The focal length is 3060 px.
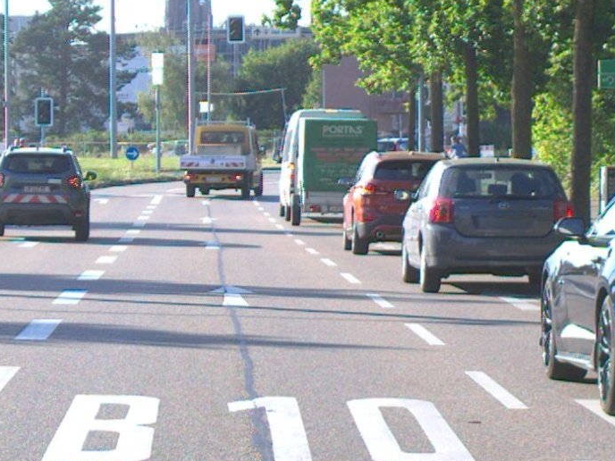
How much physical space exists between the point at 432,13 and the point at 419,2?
48 centimetres

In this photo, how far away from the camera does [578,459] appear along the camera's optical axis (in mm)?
14928

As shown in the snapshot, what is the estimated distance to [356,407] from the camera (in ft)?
57.7

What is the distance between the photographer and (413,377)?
19.9 m

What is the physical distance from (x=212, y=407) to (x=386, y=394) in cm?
158

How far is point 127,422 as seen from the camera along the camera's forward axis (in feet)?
54.3

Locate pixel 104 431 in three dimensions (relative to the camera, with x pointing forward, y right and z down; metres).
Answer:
(15.88, -1.05, 1.04)

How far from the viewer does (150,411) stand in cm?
1709

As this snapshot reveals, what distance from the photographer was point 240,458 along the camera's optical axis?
14665 millimetres

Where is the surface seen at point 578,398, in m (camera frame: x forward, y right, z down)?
(18.55, 1.64, 1.01)

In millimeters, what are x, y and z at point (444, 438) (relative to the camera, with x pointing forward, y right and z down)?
(15857, 707, 1065)

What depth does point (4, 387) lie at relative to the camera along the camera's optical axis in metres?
18.6

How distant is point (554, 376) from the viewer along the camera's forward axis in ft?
66.8

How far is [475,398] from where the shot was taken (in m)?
18.5

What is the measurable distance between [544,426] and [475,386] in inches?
104
